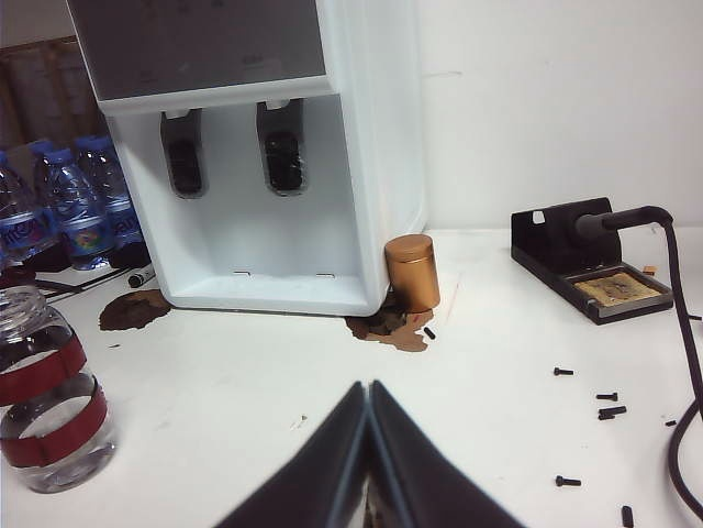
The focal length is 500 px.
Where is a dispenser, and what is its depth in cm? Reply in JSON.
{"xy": [374, 164], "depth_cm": 44.3}
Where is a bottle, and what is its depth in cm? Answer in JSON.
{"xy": [49, 402], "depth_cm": 31.3}
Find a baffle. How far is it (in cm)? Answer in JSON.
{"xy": [182, 155], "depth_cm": 47.2}
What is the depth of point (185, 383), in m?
0.427
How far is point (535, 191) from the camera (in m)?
0.626
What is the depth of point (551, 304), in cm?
46.9
